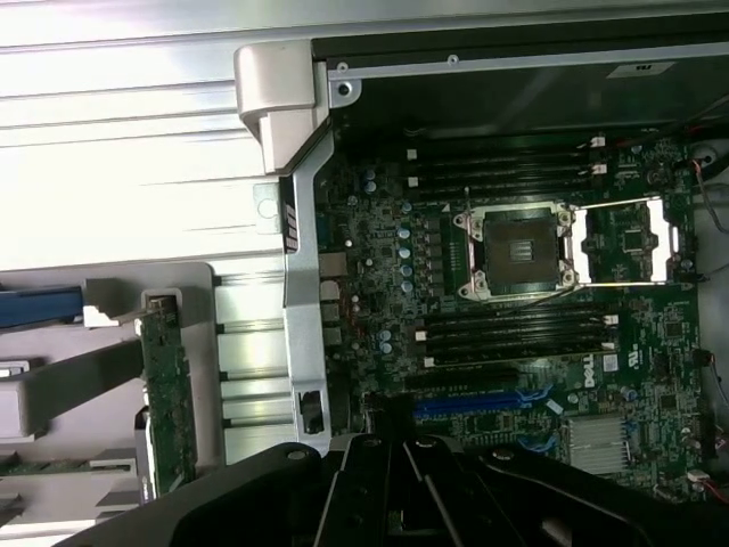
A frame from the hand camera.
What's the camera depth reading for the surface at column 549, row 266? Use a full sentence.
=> The camera sees the surface at column 549, row 266 at a depth of 0.351 meters.
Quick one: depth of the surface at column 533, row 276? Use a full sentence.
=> The surface at column 533, row 276 lies at roughly 0.352 meters from the camera.
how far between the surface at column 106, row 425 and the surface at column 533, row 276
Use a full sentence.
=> As the crow flies, the surface at column 106, row 425 to the surface at column 533, row 276 is 0.367 meters.
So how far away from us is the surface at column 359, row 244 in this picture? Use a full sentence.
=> The distance from the camera to the surface at column 359, row 244 is 0.351 meters.
